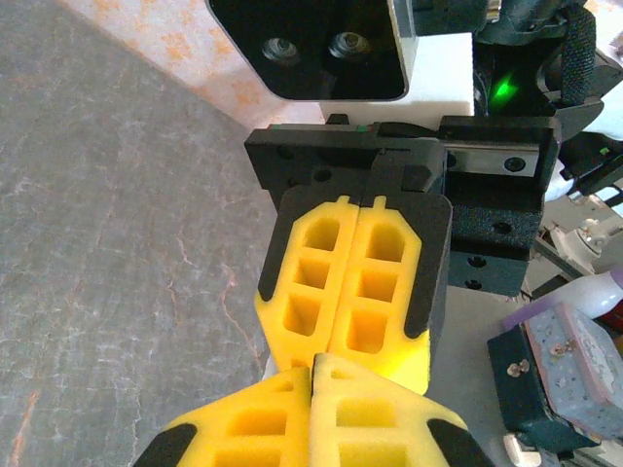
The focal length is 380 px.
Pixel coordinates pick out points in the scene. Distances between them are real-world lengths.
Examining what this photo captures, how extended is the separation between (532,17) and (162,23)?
683mm

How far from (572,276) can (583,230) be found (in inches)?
5.82

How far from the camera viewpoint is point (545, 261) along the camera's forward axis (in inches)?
46.13

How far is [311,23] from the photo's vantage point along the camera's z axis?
83 mm

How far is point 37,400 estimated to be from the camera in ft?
1.03

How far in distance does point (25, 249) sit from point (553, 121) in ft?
1.45

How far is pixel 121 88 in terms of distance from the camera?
1.935ft

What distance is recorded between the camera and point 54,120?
487mm

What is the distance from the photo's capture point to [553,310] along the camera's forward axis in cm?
64.6

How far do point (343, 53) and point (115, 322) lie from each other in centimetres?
37.9

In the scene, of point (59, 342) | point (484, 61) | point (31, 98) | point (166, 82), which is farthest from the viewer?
point (166, 82)

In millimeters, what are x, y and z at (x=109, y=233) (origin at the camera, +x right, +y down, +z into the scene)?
(-226, -1, 435)

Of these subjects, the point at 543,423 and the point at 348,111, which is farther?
the point at 543,423

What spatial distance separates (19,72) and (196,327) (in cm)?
41.4

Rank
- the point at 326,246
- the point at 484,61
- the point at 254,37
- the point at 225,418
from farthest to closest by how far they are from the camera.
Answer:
the point at 484,61, the point at 326,246, the point at 254,37, the point at 225,418

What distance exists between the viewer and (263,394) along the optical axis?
0.245ft

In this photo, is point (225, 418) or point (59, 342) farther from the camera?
point (59, 342)

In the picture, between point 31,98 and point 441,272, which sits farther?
point 31,98

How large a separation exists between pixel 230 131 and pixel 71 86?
0.24m

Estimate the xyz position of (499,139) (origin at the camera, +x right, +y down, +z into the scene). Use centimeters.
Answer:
(5.9, -2.9, 11.5)

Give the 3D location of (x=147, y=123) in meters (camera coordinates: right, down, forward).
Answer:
(-0.241, -0.169, 0.577)

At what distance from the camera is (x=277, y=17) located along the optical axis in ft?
0.27

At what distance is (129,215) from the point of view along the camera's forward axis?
0.47m
